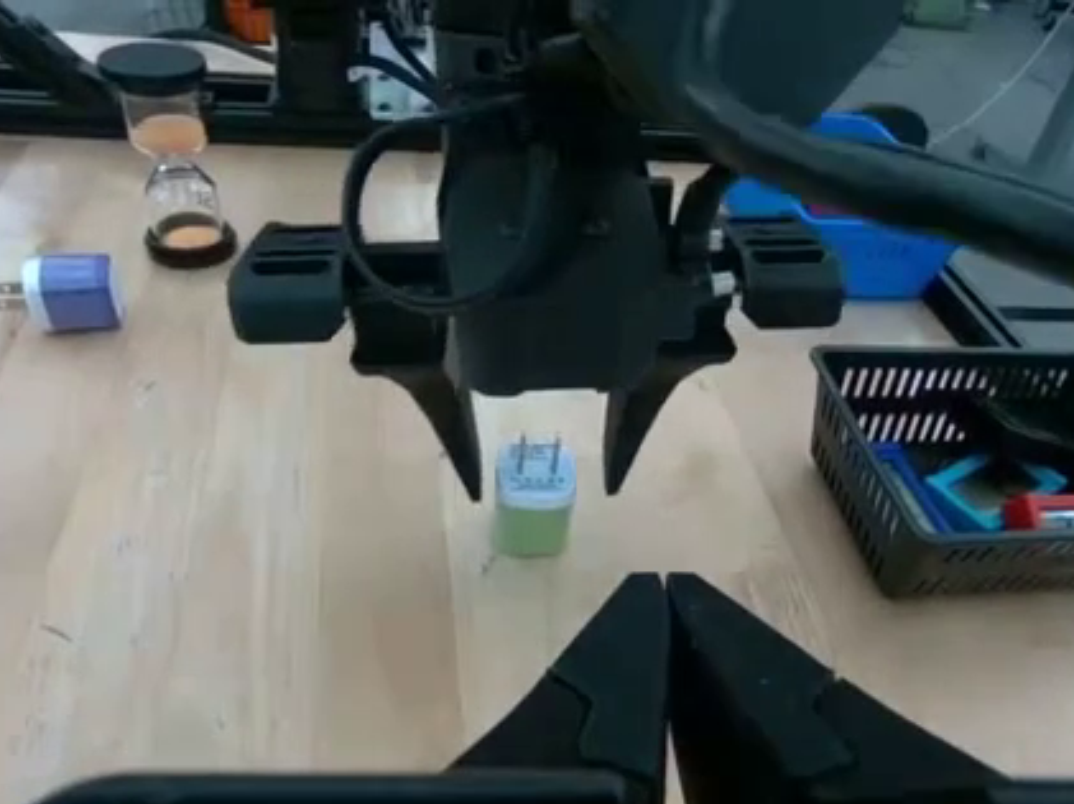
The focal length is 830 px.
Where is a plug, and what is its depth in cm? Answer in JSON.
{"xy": [534, 501], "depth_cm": 30.3}
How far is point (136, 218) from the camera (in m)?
0.466
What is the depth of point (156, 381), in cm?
37.0
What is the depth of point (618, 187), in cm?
19.7
